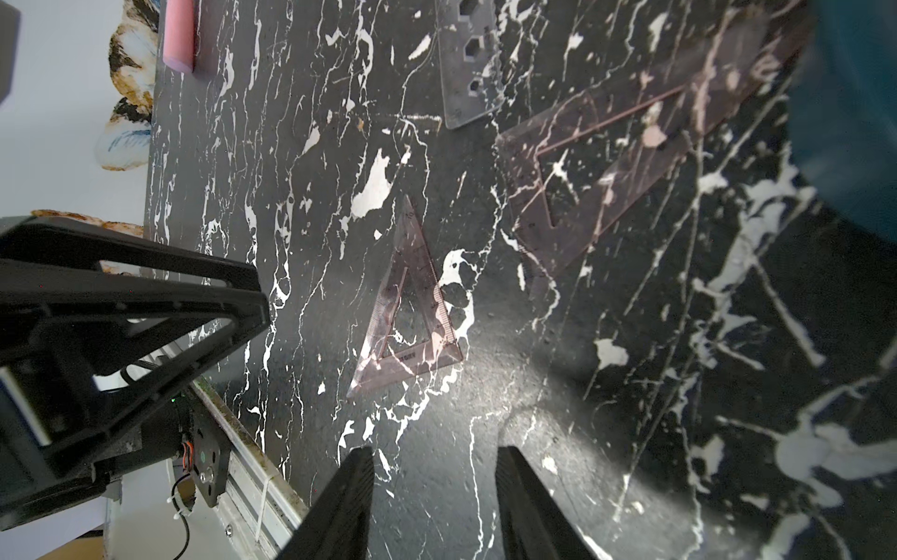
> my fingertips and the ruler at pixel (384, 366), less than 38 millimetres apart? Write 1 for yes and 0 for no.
0
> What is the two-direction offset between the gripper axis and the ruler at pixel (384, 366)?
left 32 millimetres, down 36 millimetres
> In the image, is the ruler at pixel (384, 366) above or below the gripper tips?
above
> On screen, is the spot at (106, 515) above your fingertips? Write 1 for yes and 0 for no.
0
